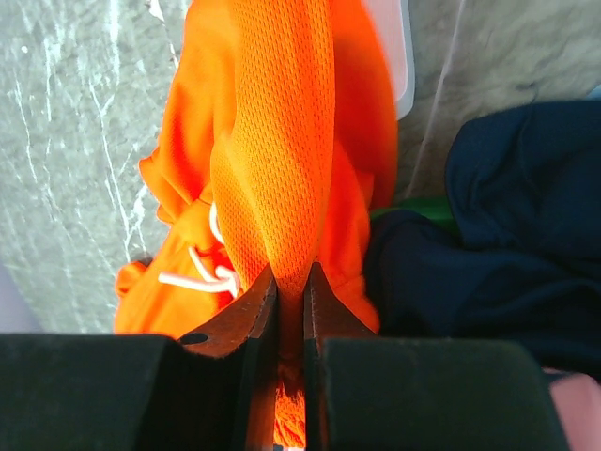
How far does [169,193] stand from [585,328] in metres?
0.271

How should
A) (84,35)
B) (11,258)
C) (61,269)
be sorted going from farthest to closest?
1. (11,258)
2. (61,269)
3. (84,35)

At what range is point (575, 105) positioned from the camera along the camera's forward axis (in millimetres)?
163

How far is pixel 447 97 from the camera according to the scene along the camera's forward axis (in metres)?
0.213

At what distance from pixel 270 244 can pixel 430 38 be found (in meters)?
0.158

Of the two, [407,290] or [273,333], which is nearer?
[273,333]

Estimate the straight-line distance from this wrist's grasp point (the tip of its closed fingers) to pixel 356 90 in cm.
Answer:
8.4

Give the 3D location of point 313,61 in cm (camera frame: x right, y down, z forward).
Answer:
(0.2, -5.3, 11.9)

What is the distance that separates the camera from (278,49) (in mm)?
117

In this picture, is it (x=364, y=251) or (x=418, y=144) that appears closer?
(x=364, y=251)

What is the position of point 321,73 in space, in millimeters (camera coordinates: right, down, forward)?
(5, -49, 121)

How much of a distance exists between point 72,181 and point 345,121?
1.203ft

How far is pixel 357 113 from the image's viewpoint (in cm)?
17.2

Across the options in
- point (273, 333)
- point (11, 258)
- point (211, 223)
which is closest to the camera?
point (273, 333)

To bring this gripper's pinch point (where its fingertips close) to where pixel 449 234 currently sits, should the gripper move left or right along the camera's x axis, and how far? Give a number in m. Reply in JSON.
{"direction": "right", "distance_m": 0.071}

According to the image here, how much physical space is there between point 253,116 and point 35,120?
0.391 metres

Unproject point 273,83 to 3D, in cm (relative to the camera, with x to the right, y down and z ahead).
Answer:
(-1.1, -4.5, 11.8)

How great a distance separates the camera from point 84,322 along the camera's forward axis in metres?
0.561

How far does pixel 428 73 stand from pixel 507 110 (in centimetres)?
5.5

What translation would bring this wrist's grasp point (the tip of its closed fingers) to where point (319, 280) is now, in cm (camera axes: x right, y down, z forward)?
(0.9, 0.0, -3.2)

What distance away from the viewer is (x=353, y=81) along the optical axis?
6.32 inches

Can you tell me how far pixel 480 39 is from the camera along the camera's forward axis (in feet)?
0.636

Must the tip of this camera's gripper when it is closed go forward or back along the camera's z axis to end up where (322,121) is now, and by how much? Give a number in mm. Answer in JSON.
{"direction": "back", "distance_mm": 26}

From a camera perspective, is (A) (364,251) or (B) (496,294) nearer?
(B) (496,294)

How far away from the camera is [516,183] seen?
166mm

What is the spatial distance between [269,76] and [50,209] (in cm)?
46.0

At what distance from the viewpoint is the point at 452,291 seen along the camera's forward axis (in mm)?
155
